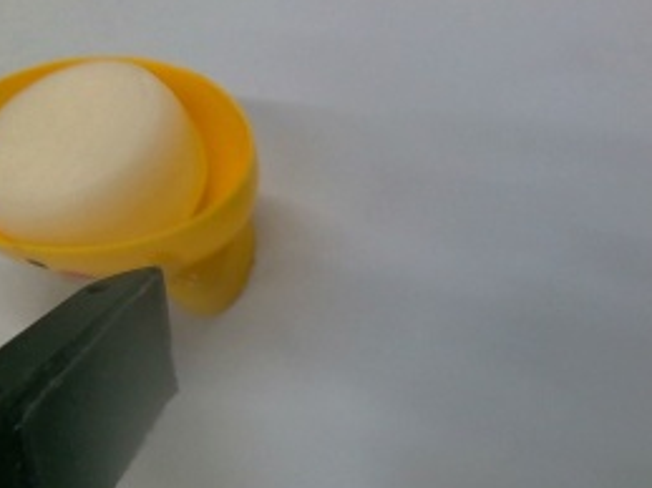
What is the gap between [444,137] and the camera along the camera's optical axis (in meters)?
0.212

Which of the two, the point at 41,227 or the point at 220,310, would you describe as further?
the point at 220,310

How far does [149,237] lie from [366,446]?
0.276 feet

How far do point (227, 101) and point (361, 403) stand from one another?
10.4 cm

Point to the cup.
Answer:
[222,255]

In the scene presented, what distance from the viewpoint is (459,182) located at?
0.651 ft

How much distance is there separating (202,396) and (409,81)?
0.150 m

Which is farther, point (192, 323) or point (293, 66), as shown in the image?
point (293, 66)

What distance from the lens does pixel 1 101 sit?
0.683ft

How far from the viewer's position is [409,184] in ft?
0.669

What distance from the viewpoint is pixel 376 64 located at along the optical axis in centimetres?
24.3

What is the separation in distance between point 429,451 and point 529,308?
2.11 inches

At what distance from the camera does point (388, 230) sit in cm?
19.5

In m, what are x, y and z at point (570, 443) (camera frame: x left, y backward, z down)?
(-0.067, -0.142, 0.055)

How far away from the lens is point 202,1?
303 mm

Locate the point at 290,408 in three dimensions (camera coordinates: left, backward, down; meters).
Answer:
(0.010, -0.170, 0.051)

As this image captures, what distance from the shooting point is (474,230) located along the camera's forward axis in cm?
18.6

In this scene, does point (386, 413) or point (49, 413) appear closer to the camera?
point (49, 413)
